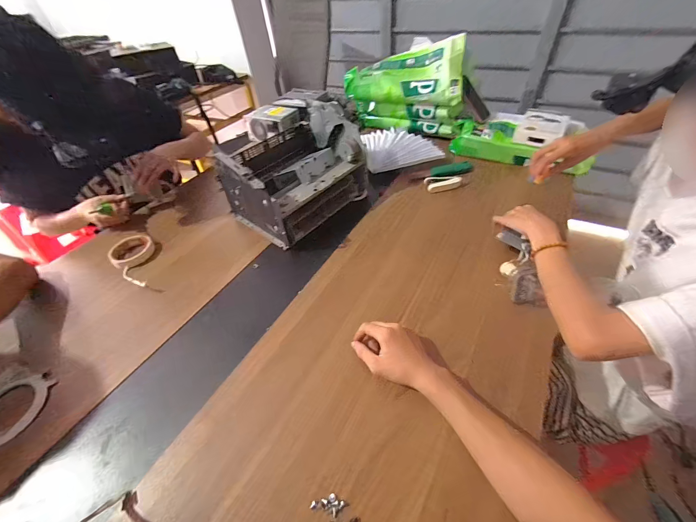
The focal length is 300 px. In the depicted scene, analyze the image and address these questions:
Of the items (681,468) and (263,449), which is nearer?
(263,449)

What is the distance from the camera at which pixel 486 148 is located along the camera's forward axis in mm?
870

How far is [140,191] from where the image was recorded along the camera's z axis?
0.796 meters

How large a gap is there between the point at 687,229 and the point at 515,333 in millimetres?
339

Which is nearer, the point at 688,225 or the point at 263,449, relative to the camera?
the point at 263,449

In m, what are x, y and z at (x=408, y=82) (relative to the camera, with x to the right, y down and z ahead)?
(0.195, -0.572, 0.954)

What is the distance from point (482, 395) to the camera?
43.4 cm

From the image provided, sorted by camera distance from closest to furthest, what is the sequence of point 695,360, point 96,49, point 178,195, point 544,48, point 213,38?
point 695,360, point 178,195, point 544,48, point 96,49, point 213,38

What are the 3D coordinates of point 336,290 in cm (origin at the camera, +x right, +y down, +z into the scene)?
(-2.2, 5.8, 58.1)

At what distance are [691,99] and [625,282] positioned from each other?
296 millimetres

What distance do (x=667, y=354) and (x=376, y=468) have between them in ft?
1.213

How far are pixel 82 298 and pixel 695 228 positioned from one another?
1137 mm

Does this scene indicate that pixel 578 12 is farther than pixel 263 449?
Yes

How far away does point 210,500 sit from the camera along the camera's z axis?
367 millimetres

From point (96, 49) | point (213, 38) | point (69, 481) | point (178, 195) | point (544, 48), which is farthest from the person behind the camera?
point (213, 38)

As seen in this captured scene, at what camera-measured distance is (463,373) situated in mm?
455

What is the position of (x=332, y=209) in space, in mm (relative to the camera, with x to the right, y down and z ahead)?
(-39, -128, 738)

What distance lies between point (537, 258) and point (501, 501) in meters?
0.343

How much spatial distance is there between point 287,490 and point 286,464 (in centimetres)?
2.8

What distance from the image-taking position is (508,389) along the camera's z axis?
1.410ft

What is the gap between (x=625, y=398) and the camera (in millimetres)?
549

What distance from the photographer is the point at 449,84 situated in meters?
0.906

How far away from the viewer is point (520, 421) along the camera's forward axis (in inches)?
15.80
